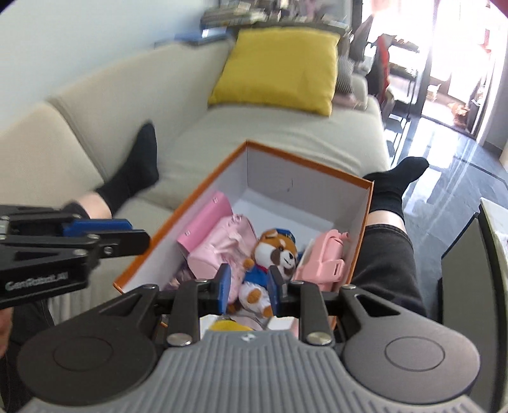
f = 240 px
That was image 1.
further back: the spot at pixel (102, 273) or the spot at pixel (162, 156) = The spot at pixel (162, 156)
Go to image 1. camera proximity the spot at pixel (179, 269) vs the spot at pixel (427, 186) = The spot at pixel (179, 269)
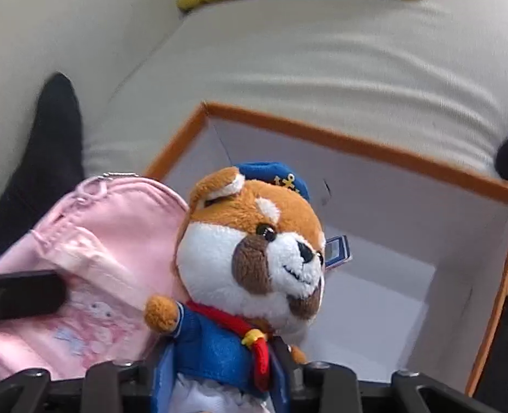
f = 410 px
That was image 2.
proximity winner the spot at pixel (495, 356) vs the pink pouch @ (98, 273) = The pink pouch @ (98, 273)
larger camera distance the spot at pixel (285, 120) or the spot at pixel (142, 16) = The spot at pixel (142, 16)
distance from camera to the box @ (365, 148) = 23.2 centimetres
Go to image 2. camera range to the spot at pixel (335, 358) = 26.8 centimetres
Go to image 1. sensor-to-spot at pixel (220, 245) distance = 29.5 centimetres
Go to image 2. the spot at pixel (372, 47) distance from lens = 46.5 centimetres
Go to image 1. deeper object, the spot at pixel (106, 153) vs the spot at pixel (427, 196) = The spot at pixel (427, 196)
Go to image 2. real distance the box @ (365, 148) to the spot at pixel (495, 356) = 14.5 centimetres
